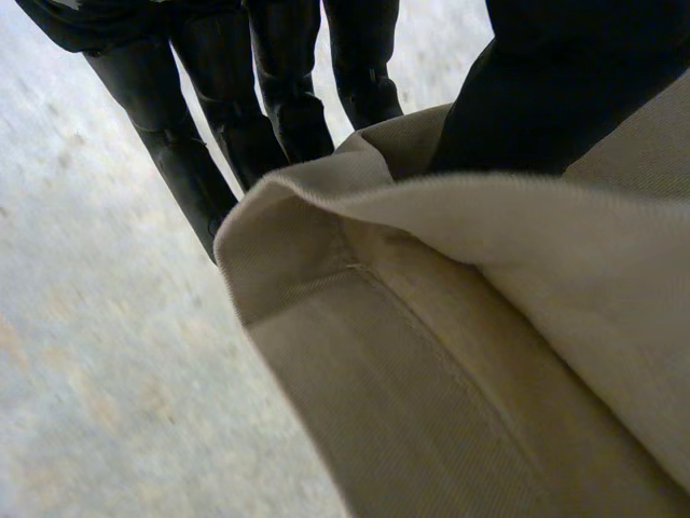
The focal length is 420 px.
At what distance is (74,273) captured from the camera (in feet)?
1.87

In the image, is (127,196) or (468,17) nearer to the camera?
(127,196)

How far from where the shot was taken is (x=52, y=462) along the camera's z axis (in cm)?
50.7

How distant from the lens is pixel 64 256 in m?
0.57

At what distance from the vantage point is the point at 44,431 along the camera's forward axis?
513mm

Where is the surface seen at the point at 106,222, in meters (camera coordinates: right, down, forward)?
(-0.341, -0.056, 0.597)

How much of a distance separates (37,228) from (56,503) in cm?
35.0

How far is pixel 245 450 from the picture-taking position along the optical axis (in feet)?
1.82

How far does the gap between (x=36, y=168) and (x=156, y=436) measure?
0.41 meters

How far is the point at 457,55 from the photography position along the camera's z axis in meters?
0.84

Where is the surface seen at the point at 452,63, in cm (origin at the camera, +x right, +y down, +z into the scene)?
(20.9, -39.2, 82.7)

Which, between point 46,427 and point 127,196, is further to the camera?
point 127,196

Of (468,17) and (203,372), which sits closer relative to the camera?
(203,372)

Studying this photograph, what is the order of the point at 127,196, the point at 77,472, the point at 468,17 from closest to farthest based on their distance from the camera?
the point at 77,472
the point at 127,196
the point at 468,17

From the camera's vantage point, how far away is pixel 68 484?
1.654 feet

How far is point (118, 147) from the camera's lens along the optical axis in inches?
24.87

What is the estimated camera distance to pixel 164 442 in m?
0.54

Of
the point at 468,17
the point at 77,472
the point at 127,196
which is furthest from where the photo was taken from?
the point at 468,17

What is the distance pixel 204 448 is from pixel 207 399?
0.06 metres

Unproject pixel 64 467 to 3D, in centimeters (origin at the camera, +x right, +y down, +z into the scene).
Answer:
(-34.1, 24.8, 50.8)

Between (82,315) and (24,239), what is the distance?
0.13 meters

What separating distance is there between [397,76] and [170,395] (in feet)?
2.17

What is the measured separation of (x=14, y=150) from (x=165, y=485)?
506mm
